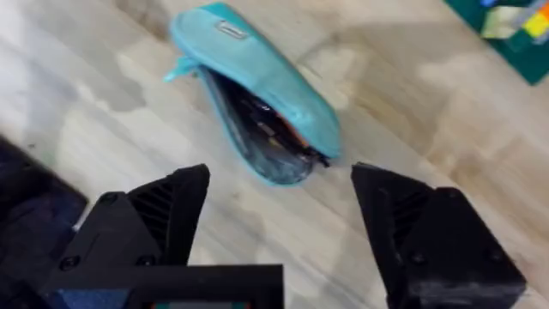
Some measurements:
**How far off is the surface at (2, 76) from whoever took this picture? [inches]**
18.4

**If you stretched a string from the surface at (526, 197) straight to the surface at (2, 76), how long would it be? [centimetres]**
74.1

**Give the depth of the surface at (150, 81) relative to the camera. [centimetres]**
42.9

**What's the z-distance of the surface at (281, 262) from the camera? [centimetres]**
47.9

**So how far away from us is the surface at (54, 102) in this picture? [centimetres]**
46.5

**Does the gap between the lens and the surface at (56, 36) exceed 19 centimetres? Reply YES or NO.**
YES

